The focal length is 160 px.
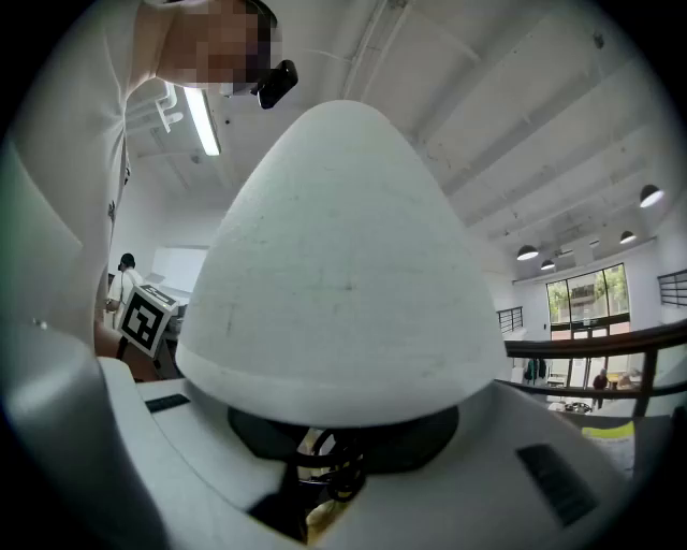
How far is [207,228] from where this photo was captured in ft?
7.581

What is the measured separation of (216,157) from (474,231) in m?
6.416

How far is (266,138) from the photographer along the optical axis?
70.89 inches

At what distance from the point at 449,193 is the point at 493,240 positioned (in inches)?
113.24

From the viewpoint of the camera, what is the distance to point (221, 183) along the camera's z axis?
2.358 metres

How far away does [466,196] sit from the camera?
3.031 meters

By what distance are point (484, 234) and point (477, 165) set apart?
277.5 centimetres

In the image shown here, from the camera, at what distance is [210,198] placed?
234.3 centimetres

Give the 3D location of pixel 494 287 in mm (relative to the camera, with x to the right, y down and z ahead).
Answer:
(5126, 473, 4411)

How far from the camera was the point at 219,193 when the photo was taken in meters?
2.384

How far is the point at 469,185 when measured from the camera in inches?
107.22

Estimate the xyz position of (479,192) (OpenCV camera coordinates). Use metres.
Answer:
(3.042, -1.841, 2.834)

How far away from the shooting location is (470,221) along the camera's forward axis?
380.1 centimetres

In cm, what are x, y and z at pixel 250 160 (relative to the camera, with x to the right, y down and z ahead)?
(-155.9, -185.8, 211.6)

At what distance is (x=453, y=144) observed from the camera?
1.985 meters
